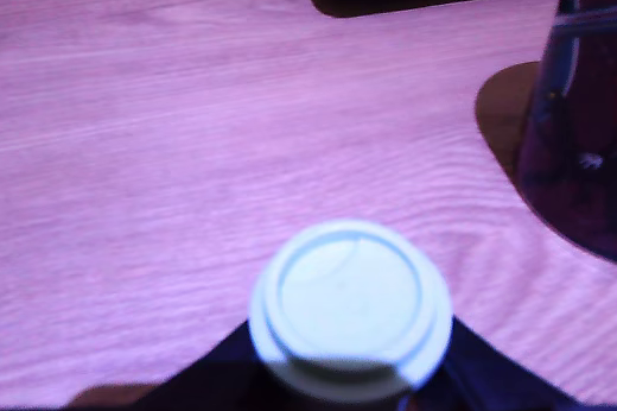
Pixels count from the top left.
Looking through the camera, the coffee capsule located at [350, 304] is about 9 centimetres away.
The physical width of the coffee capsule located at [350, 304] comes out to 3 centimetres.
